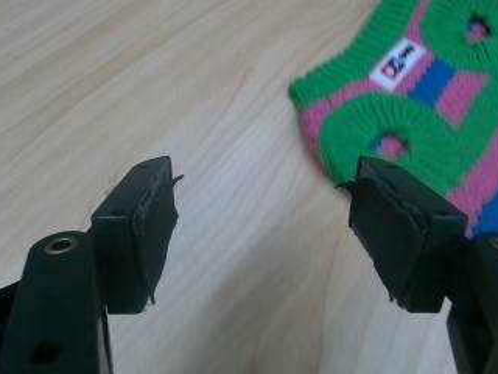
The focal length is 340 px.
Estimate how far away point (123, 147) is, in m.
0.175
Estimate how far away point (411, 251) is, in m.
0.075
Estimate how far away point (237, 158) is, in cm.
16.9
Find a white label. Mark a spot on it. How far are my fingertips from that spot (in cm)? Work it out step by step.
Where the fingertips would meet: at (269, 193), depth ≈ 11.2 cm
White label: at (405, 53), depth ≈ 18.7 cm
Forward = object depth − fingertip depth = 18.7 − 11.2 = 7.5 cm
Right of the fingertips ≈ 8.2 cm
Down from the fingertips ≈ -7.6 cm
Straight-line distance = √(forward² + right² + down²) = √(7.5² + 8.2² + (-7.6)²) = 13.5 cm
